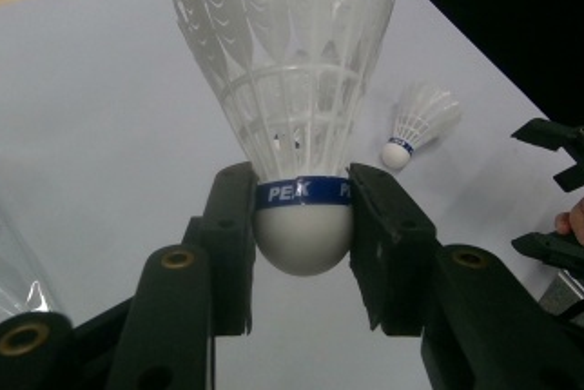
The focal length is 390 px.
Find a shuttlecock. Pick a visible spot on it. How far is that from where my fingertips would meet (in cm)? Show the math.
Where the fingertips would meet: at (299, 194), depth ≈ 11.2 cm
Shuttlecock: at (427, 107), depth ≈ 36.4 cm
Ahead = object depth - fingertip depth = 36.4 - 11.2 = 25.2 cm
Right of the fingertips ≈ 14.3 cm
Down from the fingertips ≈ -6.6 cm
Straight-line distance = sqrt(ahead^2 + right^2 + down^2) = sqrt(25.2^2 + 14.3^2 + (-6.6)^2) = 29.7 cm
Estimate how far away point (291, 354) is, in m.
0.287
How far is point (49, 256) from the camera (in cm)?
27.0
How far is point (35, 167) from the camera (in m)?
0.291
